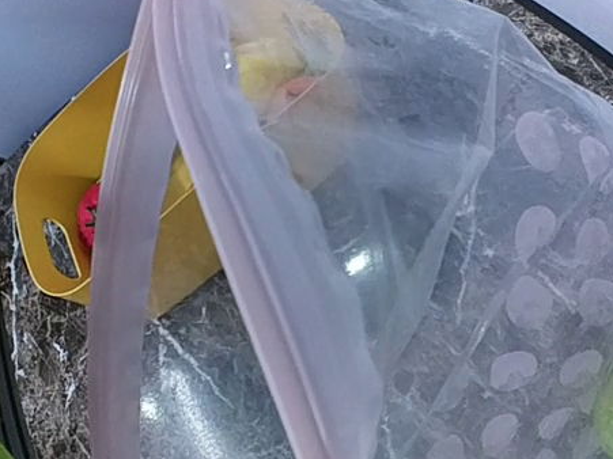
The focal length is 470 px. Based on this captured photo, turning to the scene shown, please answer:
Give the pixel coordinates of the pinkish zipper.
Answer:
(264, 272)

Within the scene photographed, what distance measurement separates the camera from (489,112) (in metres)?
0.354

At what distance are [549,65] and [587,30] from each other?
8.4 cm

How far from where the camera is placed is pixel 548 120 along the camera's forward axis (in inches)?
13.62

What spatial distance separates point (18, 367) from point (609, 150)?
63.4 centimetres

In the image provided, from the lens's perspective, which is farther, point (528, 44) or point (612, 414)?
point (528, 44)

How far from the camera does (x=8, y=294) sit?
504 mm

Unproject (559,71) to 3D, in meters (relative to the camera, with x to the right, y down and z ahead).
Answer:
(0.236, -0.152, 0.378)

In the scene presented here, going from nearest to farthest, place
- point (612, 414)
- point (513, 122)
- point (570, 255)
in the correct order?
1. point (612, 414)
2. point (570, 255)
3. point (513, 122)

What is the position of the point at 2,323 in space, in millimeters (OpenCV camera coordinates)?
(-381, 113, 488)

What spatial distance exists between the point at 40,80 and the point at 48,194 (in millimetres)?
326

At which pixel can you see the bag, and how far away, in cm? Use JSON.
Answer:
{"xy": [537, 299], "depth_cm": 29.6}

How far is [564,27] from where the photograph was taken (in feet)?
1.316

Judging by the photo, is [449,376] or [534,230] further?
[534,230]

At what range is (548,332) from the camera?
0.943 ft

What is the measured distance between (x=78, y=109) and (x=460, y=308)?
39.0 cm

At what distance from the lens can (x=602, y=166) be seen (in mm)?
319

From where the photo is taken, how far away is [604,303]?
284 millimetres

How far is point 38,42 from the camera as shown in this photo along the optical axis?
582 millimetres
